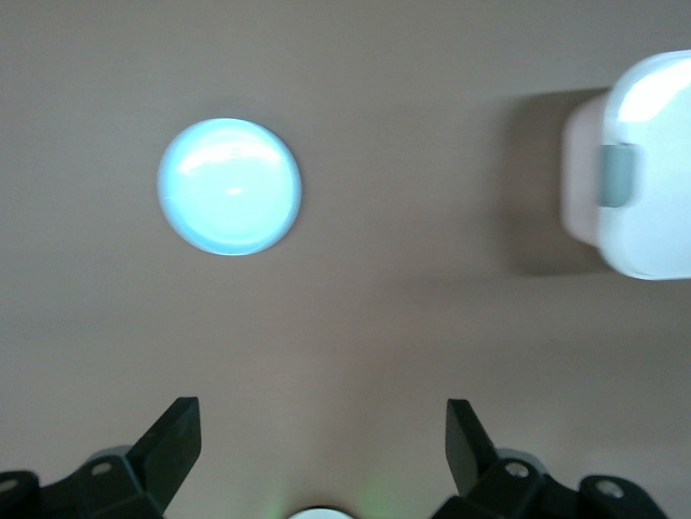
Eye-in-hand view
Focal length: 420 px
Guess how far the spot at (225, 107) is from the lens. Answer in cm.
around 56.3 cm

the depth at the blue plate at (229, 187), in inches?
around 22.8 in

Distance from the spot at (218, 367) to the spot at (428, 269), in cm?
around 35.1 cm

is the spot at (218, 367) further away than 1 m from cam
no

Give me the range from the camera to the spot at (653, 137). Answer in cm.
around 43.1 cm

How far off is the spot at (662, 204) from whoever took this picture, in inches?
around 17.6 in

